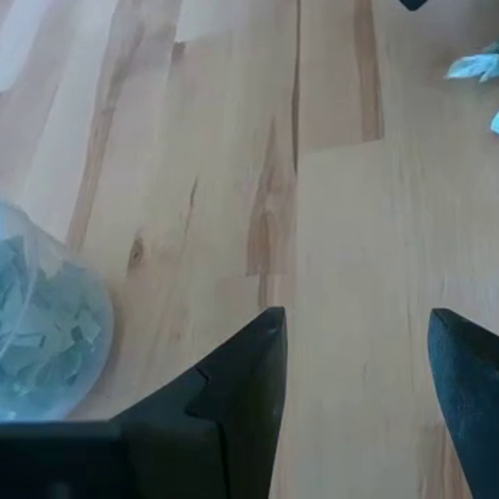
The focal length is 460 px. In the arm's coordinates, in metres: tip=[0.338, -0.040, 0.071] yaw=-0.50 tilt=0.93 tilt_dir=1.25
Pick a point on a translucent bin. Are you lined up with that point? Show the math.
Translucent bin: pixel (3, 362)
Spot straight below the gripper: (390, 397)
Offset right in the picture ≈ -0.120 m
Offset up in the picture ≈ 0.005 m
Picture right, in the arm's axes = (cos(yaw), sin(yaw)) = (cos(-0.50), sin(-0.50)) = (0.878, -0.479)
Picture up, in the arm's axes = (-sin(yaw), cos(yaw)) = (0.479, 0.878)
Move = offset right × picture right + offset up × picture up = -0.120 × (0.878, -0.479) + 0.005 × (0.479, 0.878) = (-0.103, 0.062) m
New position = tip + move = (0.338, -0.040) + (-0.103, 0.062) = (0.235, 0.022) m
Distance to move = √((-0.103)² + 0.062²) = 0.120 m
Lined up (within 0.02 m)? 0.120 ≥ 0.02, so no
